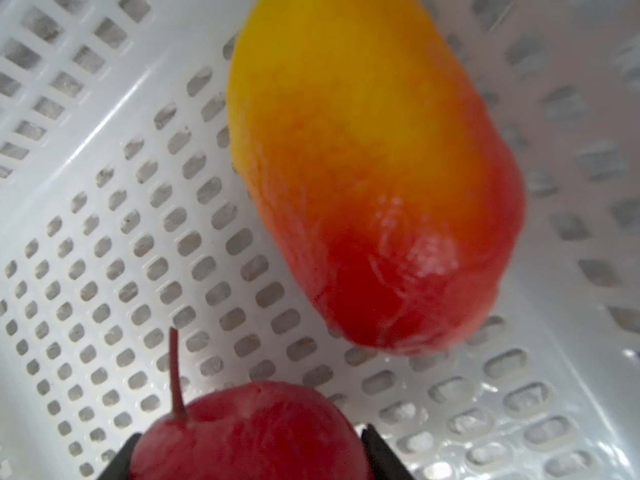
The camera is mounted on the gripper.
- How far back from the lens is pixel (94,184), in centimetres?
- 11.5 cm
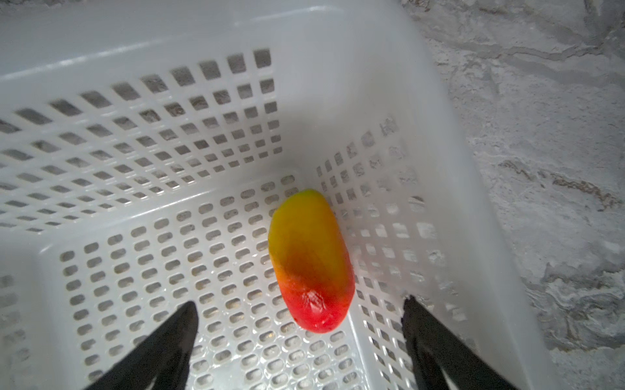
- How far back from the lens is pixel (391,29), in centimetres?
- 7.3 cm
